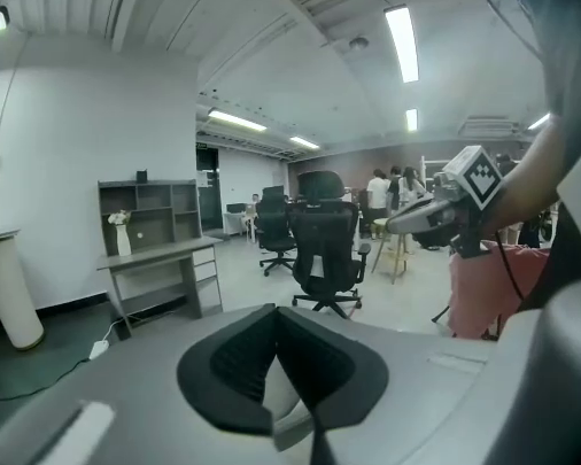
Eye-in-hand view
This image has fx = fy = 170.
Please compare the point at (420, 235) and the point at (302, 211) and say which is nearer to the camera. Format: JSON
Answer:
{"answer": "point at (420, 235)"}
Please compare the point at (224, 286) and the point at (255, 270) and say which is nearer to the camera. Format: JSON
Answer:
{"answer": "point at (224, 286)"}
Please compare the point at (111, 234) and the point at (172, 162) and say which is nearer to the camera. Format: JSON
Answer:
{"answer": "point at (111, 234)"}
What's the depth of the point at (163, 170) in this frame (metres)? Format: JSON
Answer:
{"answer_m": 1.38}
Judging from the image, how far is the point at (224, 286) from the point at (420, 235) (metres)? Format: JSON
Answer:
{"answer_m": 2.27}
